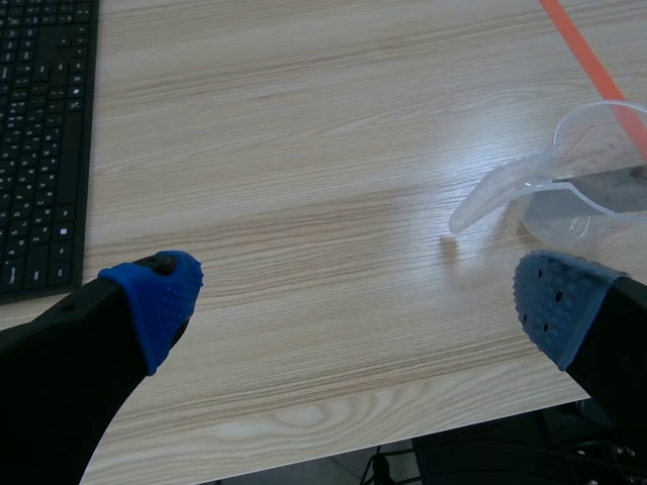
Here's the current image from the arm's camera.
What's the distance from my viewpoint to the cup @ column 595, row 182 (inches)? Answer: 12.5 inches
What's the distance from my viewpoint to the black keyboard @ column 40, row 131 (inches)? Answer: 15.3 inches
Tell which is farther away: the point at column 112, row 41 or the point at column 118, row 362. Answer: the point at column 112, row 41
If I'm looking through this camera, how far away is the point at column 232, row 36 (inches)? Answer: 17.9 inches
